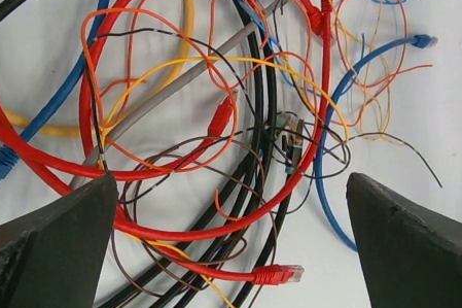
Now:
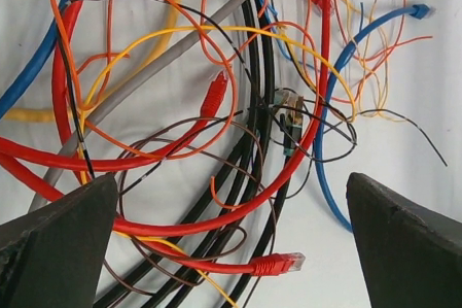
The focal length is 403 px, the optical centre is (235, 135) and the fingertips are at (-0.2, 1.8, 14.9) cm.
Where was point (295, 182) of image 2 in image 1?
[296, 198]
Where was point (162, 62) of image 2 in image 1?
[174, 87]
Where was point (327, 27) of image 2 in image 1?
[328, 57]
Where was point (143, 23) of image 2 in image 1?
[159, 53]
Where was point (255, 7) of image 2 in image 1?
[260, 39]
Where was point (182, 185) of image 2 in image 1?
[191, 198]
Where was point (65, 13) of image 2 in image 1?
[92, 48]
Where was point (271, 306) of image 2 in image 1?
out of view
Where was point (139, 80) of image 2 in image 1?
[153, 103]
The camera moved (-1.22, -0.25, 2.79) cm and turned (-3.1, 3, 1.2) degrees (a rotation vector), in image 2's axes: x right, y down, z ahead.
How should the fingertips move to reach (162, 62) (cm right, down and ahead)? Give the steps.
In image 1: (174, 87)
Lens distortion: small
Corrected for the turn = (174, 87) rotated by (3.1, -3, -1.2) degrees = (150, 66)
Disparity in x = 150 - 162 = -12 px
Pixels from centre = 150 - 235 = -85 px
Depth = (focal length * move right - pixels from centre * move ahead) / disparity = (403 * (-1.22) - (-85) * 2.79) / (-12) = (-491.66 - (-237.15)) / (-12) = -254.51 / (-12) = 21.2 cm
Right of the camera = (x - centre x) * depth / focal length = (162 - 235) * 21.2 / 403 = -3.8 cm
Down from the camera = (y - centre y) * depth / focal length = (62 - 135) * 21.2 / 403 = -3.8 cm
From the fingertips = (right, down, depth) - fingertips = (-3.8, -3.8, 21.2) - (-0.2, 1.8, 14.9) = (-3.6, -5.6, 6.3) cm
Between the fingers? no
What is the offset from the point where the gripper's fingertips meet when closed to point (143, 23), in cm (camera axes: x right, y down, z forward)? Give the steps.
In image 1: (159, 53)
Lens distortion: small
Corrected for the turn = (159, 53) rotated by (3.1, -3, -1.2) degrees = (134, 31)
Disparity in x = 134 - 143 = -9 px, too small to triangulate
Depth: about 22.8 cm
Right of the camera = (x - centre x) * depth / focal length = (143 - 235) * 22.8 / 403 = -5.2 cm
Down from the camera = (y - centre y) * depth / focal length = (23 - 135) * 22.8 / 403 = -6.3 cm
From the fingertips = (right, down, depth) - fingertips = (-5.2, -6.3, 22.8) - (-0.2, 1.8, 14.9) = (-5.0, -8.1, 7.9) cm
Between the fingers? no
